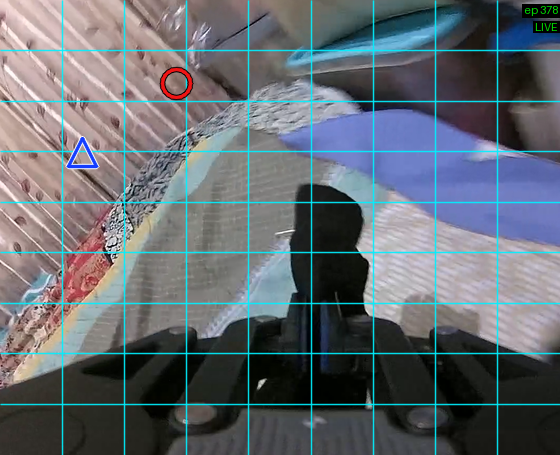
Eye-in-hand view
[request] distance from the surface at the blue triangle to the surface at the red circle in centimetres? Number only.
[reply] 40.4
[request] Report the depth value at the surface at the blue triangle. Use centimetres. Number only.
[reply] 118.9
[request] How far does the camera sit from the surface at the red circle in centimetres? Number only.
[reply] 126.1
